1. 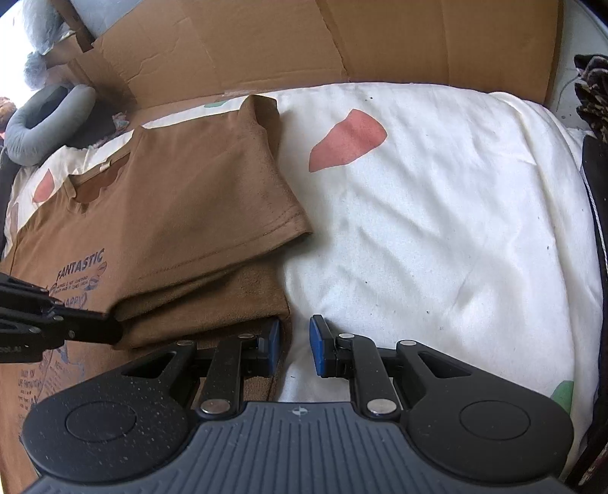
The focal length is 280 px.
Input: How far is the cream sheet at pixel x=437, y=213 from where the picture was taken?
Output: From the lens, the cream sheet at pixel x=437, y=213 is about 165 mm away.
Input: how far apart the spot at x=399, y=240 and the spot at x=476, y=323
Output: The direct distance between the spot at x=399, y=240 and the spot at x=476, y=323 works out to 69 mm.
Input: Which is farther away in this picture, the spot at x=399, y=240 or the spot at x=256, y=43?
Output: Between the spot at x=399, y=240 and the spot at x=256, y=43, the more distant from the lens is the spot at x=256, y=43.
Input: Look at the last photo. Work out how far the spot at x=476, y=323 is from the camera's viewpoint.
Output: The spot at x=476, y=323 sits 128 mm from the camera.
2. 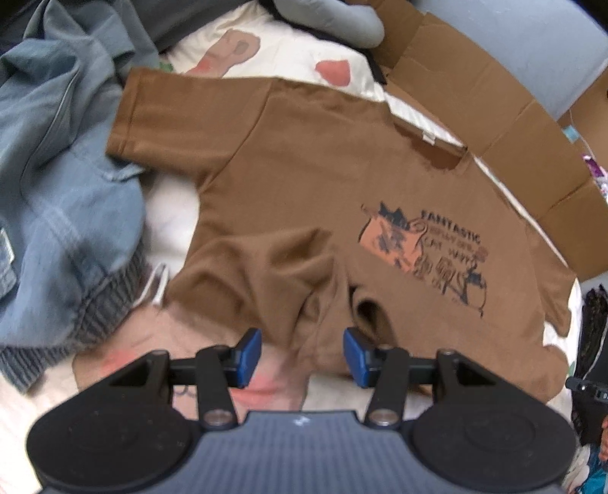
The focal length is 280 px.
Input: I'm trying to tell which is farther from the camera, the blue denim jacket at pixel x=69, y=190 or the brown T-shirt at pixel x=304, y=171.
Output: Between the brown T-shirt at pixel x=304, y=171 and the blue denim jacket at pixel x=69, y=190, the one that lies farther from the camera is the brown T-shirt.
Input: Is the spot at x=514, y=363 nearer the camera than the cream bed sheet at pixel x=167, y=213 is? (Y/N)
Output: N
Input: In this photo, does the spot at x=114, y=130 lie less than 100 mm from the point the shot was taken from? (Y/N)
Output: N
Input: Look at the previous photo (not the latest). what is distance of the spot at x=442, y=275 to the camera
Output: In camera coordinates, the spot at x=442, y=275 has a depth of 147 mm.
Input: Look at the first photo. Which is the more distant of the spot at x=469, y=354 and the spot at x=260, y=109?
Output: Between the spot at x=469, y=354 and the spot at x=260, y=109, the greater distance from the camera belongs to the spot at x=260, y=109.
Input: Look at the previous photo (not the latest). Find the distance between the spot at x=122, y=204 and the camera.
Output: The spot at x=122, y=204 is at a depth of 270 mm.
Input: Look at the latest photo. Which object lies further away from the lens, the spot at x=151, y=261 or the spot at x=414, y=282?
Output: Measured from the camera, the farther of the spot at x=151, y=261 and the spot at x=414, y=282 is the spot at x=414, y=282.
